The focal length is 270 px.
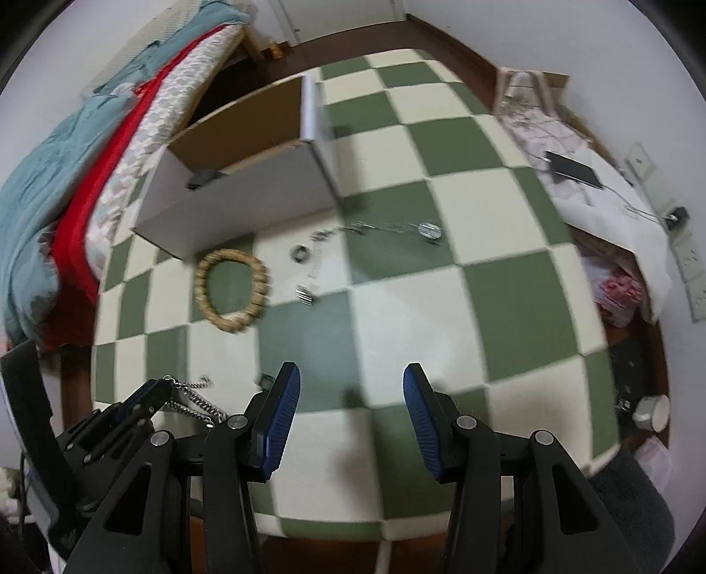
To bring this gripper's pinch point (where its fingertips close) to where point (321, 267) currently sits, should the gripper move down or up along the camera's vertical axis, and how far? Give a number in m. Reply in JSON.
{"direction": "up", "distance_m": 0.060}

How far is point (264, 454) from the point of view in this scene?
0.205 feet

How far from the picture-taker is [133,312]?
0.781 ft

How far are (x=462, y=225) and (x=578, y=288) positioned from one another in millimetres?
99

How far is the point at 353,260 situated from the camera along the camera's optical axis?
18.8 centimetres

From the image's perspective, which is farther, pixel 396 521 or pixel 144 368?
pixel 144 368

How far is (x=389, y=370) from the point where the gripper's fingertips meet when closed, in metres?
0.038

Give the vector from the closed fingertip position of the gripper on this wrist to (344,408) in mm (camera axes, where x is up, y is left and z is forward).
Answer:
(-31, 5, 30)

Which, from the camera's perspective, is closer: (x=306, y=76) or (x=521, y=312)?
(x=521, y=312)

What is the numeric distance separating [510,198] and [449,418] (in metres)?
0.177

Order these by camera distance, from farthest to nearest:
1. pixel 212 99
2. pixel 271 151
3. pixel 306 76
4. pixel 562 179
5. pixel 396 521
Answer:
pixel 212 99
pixel 562 179
pixel 271 151
pixel 306 76
pixel 396 521

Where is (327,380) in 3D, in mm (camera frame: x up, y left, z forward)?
(-51, 15, 167)

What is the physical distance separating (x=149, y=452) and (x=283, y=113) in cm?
28.0

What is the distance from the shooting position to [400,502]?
0.132 m

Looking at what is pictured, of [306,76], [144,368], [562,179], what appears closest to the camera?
[306,76]

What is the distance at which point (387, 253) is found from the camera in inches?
7.22

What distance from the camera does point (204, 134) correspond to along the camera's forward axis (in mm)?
214

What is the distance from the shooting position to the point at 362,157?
217mm

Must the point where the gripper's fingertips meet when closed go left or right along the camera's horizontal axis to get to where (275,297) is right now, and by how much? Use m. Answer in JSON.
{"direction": "left", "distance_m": 0.057}

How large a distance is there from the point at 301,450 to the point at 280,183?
179mm

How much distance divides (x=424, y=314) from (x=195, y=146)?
283mm

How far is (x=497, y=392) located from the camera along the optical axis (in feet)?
0.459

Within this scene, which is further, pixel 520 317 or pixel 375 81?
pixel 375 81

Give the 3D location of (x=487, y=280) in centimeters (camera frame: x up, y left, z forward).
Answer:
(1.3, -8.8, 16.1)

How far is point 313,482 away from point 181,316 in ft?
0.589

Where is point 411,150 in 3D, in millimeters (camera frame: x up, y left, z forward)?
(130, -52, 208)

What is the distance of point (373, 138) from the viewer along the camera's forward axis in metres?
0.221
